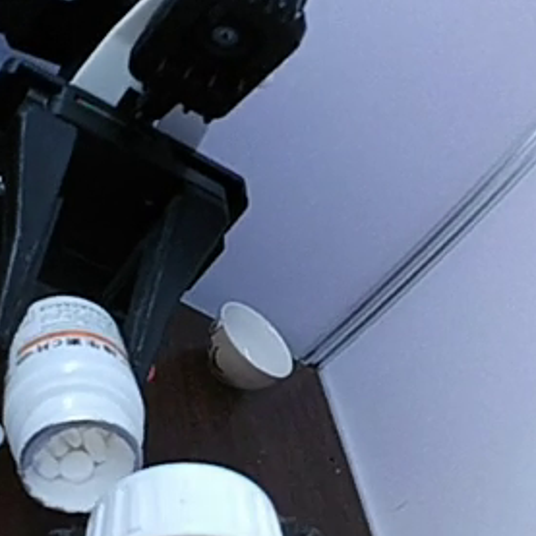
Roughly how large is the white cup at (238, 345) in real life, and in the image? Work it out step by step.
Actual size ≈ 10.1 cm
Endpoints: (215, 322), (276, 382)
Apparent size = √((276 − 215)² + (382 − 322)²) = 86 px
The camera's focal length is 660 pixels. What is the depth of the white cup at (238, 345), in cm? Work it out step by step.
Depth = focal length × actual size / apparent size = 660 × 10.1 / 86 = 77.5 cm
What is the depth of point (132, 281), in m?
0.216
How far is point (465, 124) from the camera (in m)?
0.844
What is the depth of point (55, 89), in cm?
21.8
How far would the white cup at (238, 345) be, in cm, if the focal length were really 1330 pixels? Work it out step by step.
Depth = focal length × actual size / apparent size = 1330 × 10.1 / 86 = 156.2 cm
